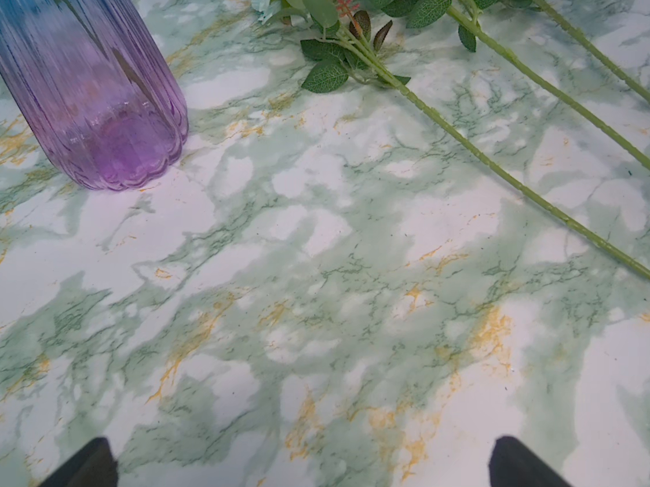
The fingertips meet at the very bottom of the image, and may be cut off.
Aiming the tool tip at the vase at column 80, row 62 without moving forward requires 13.1 centimeters to the left and 7.1 centimeters up.
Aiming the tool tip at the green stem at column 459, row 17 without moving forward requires 14.6 centimeters to the right and 9.6 centimeters up.
